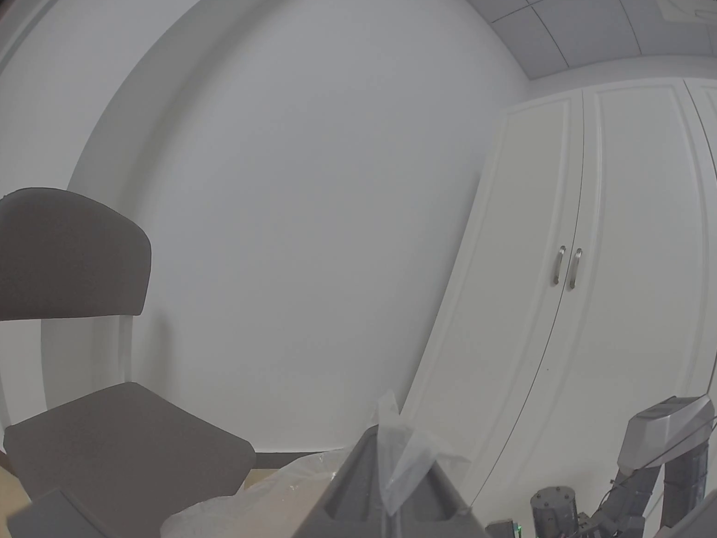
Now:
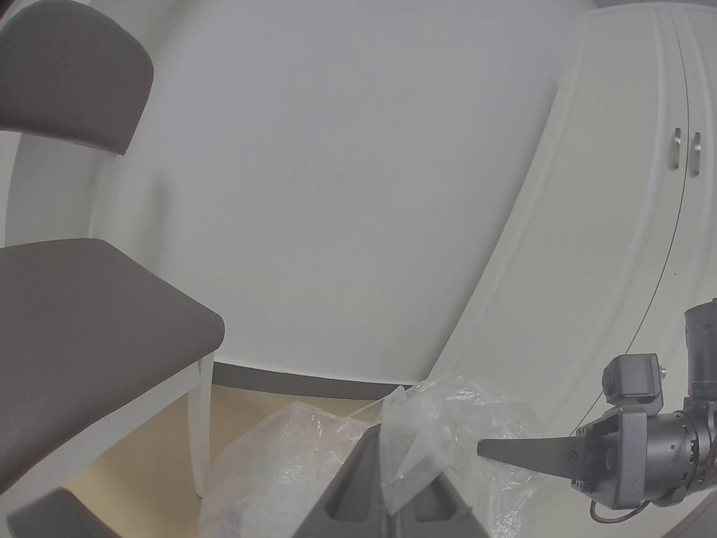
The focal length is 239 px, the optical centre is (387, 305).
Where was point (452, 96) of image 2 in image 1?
[387, 221]
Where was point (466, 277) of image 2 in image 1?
[412, 356]
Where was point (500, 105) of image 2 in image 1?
[428, 217]
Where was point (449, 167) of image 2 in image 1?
[388, 279]
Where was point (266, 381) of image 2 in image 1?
[260, 460]
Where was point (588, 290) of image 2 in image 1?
[488, 381]
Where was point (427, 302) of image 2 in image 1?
[382, 382]
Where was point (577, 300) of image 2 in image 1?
[482, 388]
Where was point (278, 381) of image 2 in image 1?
[269, 460]
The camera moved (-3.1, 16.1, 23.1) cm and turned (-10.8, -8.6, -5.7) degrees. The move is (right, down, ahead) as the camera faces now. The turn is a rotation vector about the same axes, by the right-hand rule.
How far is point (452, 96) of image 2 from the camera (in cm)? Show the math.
Same point in image 1: (387, 221)
Lens distortion: too large to triangulate
Depth by eye ≈ 57.1 cm
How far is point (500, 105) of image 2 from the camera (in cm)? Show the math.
Same point in image 1: (428, 217)
Lens distortion: too large to triangulate
Depth by eye ≈ 62.4 cm
